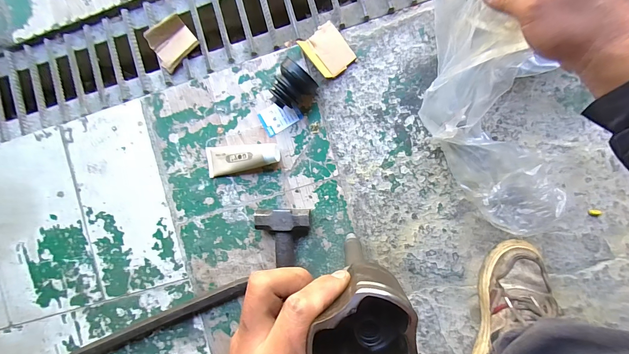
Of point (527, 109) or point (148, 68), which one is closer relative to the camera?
point (527, 109)

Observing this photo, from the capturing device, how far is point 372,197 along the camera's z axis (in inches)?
23.88

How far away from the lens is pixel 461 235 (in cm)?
60.0

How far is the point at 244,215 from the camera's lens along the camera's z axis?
2.069 feet

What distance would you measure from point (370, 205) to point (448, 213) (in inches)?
5.96

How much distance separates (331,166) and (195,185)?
11.27 inches

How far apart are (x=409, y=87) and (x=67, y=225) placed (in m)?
0.777

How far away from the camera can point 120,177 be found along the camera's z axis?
25.93 inches

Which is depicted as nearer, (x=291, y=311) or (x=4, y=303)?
(x=291, y=311)

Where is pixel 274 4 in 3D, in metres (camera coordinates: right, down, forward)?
(-0.083, -0.364, 0.653)

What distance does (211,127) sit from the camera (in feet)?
2.105

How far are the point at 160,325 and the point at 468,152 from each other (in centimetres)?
71.6

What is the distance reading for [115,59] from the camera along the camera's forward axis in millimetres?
679

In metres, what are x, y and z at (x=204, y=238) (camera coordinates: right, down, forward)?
(-0.229, 0.129, 0.639)

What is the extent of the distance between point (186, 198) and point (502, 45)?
1.961ft

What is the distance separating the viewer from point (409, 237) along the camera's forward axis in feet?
1.969

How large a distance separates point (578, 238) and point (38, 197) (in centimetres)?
110.7

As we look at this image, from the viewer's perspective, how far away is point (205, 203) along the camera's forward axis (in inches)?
25.22

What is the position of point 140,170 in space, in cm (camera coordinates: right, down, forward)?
(-36.6, -1.3, 65.0)

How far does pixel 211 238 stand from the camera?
2.096 feet

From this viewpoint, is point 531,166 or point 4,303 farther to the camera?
point 4,303

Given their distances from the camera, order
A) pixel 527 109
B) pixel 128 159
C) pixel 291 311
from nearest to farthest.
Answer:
1. pixel 291 311
2. pixel 527 109
3. pixel 128 159

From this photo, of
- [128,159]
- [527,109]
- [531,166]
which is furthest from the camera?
[128,159]
